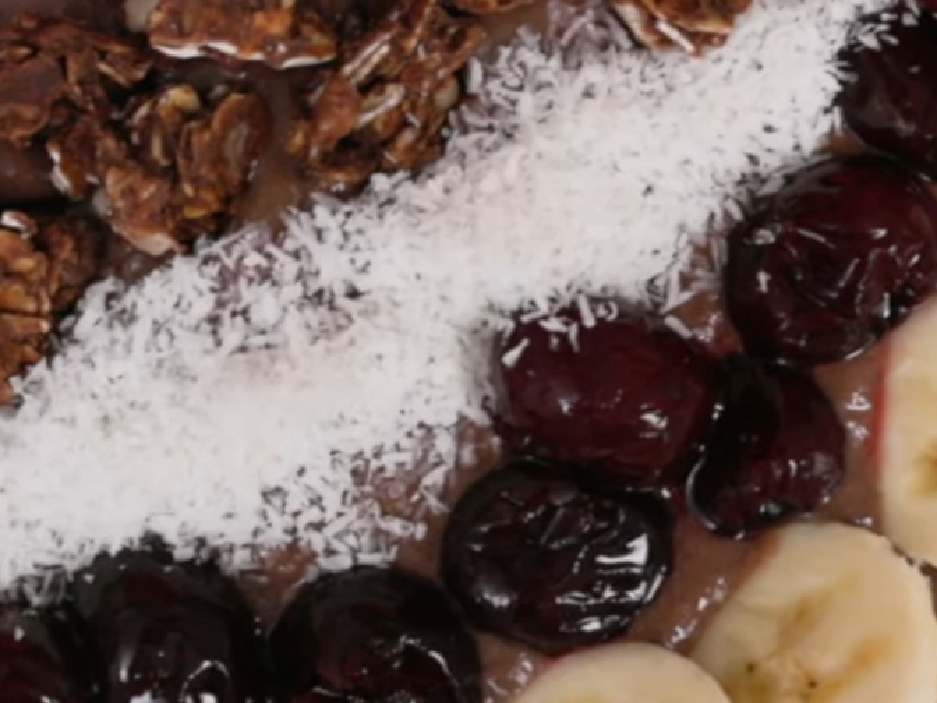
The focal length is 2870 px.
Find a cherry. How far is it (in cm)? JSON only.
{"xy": [554, 557], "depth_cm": 28.8}
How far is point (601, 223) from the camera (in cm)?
29.0
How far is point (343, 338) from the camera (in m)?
0.290
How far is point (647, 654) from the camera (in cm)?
29.4
